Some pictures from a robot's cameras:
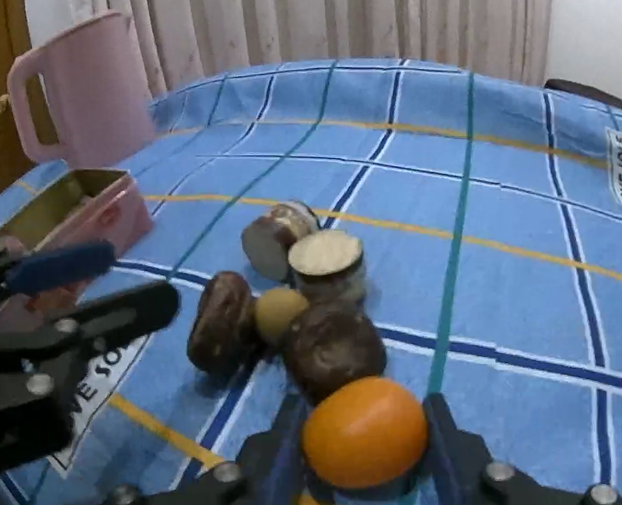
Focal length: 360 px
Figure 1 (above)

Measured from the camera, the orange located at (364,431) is 89 millimeters away.
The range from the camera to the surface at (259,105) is 411 millimeters.
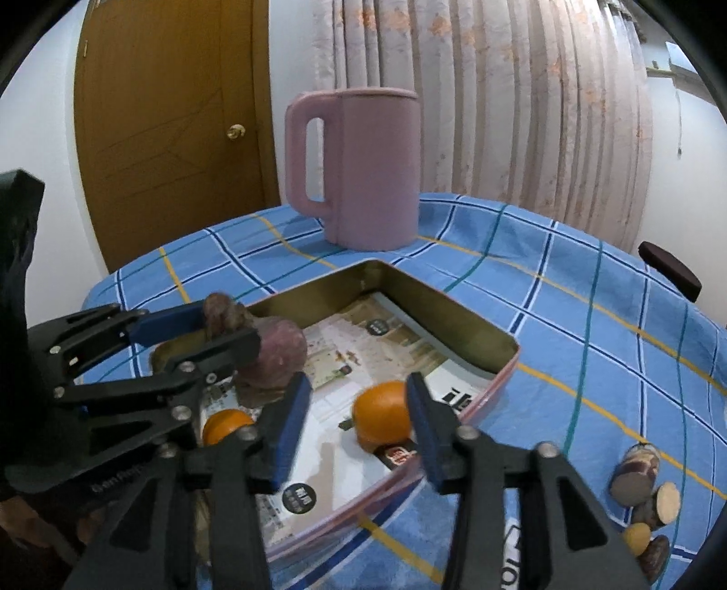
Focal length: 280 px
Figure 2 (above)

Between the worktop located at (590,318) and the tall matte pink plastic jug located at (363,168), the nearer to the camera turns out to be the worktop.
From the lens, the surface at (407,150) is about 297 millimeters away.
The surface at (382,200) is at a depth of 328 millimeters.
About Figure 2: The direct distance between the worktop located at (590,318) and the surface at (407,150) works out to 295 millimeters.
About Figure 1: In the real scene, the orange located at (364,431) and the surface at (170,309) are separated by 82 millimeters, point to point.
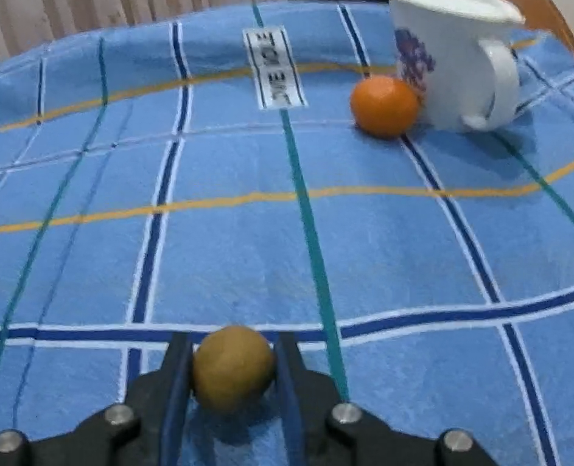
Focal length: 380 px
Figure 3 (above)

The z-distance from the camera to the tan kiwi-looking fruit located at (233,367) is 100 millimeters.
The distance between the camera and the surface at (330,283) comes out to 156 millimeters.
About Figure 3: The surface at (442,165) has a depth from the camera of 217 millimeters.
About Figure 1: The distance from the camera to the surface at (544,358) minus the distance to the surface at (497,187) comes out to -114 millimeters.
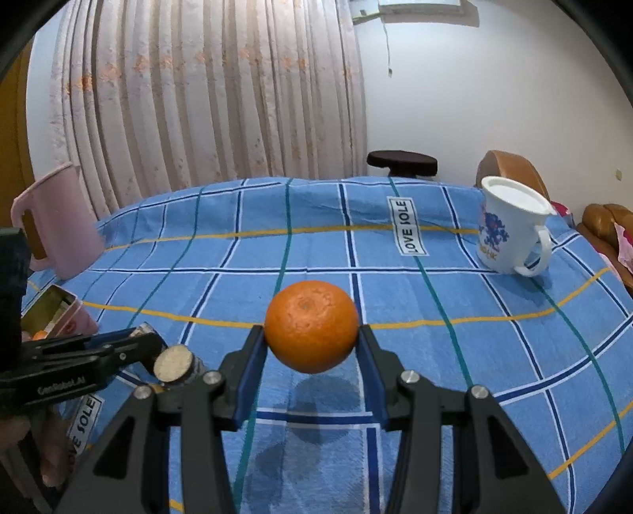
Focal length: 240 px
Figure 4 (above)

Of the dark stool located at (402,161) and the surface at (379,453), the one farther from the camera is the dark stool located at (402,161).
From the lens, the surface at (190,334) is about 196 millimeters away.
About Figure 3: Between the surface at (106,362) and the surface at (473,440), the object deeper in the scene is the surface at (106,362).
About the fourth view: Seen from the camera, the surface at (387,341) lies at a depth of 176 millimeters.
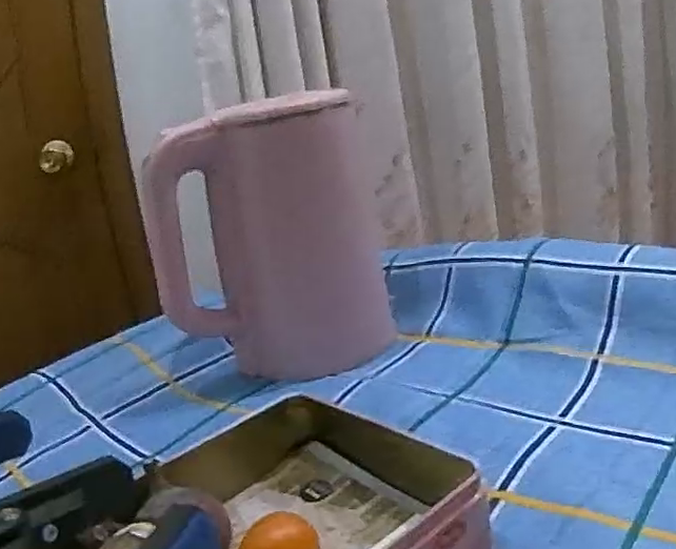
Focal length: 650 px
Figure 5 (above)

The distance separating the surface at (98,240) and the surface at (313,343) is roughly 788 millimeters.
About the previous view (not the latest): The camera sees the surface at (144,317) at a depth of 213 millimeters.
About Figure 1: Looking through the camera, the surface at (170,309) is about 125 millimeters away.
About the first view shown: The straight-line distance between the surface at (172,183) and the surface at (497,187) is 275 millimeters.
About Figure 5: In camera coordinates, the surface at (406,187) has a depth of 1159 millimeters.
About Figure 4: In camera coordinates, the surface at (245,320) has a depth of 207 millimeters.
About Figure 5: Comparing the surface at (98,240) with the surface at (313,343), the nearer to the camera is the surface at (313,343).
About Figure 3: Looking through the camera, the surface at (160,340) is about 137 millimeters away.
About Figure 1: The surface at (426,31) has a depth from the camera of 1310 millimeters.
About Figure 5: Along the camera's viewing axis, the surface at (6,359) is 1089 millimeters out.
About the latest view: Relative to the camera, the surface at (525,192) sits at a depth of 1262 millimeters.
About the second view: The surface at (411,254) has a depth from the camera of 349 millimeters.
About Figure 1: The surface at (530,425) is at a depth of 103 millimeters.
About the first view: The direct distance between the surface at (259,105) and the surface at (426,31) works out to 1328 millimeters.
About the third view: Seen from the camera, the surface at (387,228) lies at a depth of 179 millimeters.
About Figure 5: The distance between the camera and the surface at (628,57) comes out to 1242 millimeters.
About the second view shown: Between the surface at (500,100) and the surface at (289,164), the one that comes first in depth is the surface at (289,164).
